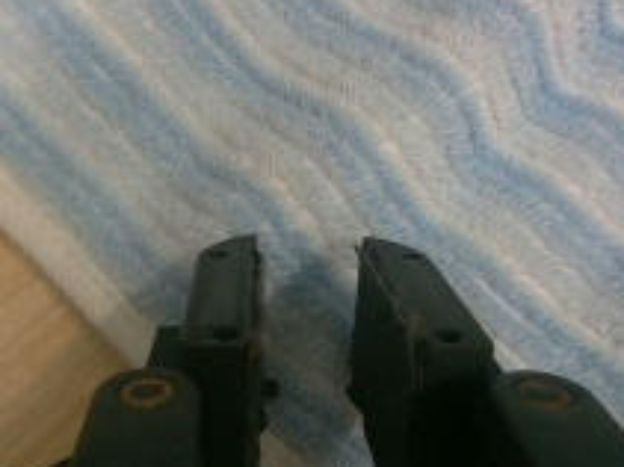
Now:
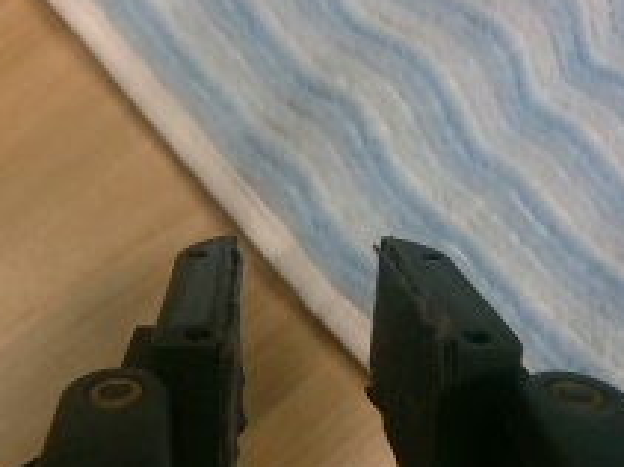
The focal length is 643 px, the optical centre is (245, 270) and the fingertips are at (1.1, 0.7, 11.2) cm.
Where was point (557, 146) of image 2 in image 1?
[526, 206]
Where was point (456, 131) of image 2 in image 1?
[400, 206]
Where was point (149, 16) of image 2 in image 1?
out of view
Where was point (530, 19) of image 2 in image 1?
[482, 49]
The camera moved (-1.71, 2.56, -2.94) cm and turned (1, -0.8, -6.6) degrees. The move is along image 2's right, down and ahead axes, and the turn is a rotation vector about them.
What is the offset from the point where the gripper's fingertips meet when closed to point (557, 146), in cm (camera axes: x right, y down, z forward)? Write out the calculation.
Same point in image 1: (526, 206)
Lens distortion: small
Corrected for the turn = (526, 206) rotated by (-1, 0.8, 6.6) degrees = (541, 250)
Shift in y = 250 - 146 = 104 px
Pixels from centre = 250 - 270 = -20 px
Depth = (focal length * move down - pixels from centre * move ahead) / shift = (643 * 2.56 - (-20) * (-2.94)) / 104 = (1646.08 - 58.8) / 104 = 1587.28 / 104 = 15.3 cm
Right of the camera = (x - centre x) * depth / focal length = (557 - 245) * 15.3 / 643 = 7.4 cm
Down from the camera = (y - centre y) * depth / focal length = (146 - 270) * 15.3 / 643 = -3.0 cm
Offset = (right, down, depth) - fingertips = (7.4, -3.0, 15.3) - (1.1, 0.7, 11.2) = (6.3, -3.7, 4.1) cm
Would closing now pinch that exact spot? no
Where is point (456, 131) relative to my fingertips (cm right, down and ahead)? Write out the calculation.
Same point in image 1: (400, 206)
Lens distortion: small
Corrected for the turn = (400, 206) rotated by (-1, 0.8, 6.6) degrees = (415, 236)
Shift in y = 236 - 131 = 105 px
Pixels from centre = 236 - 270 = -34 px
Depth = (focal length * move down - pixels from centre * move ahead) / shift = (643 * 2.56 - (-34) * (-2.94)) / 105 = (1646.08 - 99.96) / 105 = 1546.12 / 105 = 14.7 cm
Right of the camera = (x - centre x) * depth / focal length = (456 - 245) * 14.7 / 643 = 4.8 cm
Down from the camera = (y - centre y) * depth / focal length = (131 - 270) * 14.7 / 643 = -3.2 cm
Offset = (right, down, depth) - fingertips = (4.8, -3.2, 14.7) - (1.1, 0.7, 11.2) = (3.7, -3.9, 3.5) cm
Would closing now pinch that exact spot? no
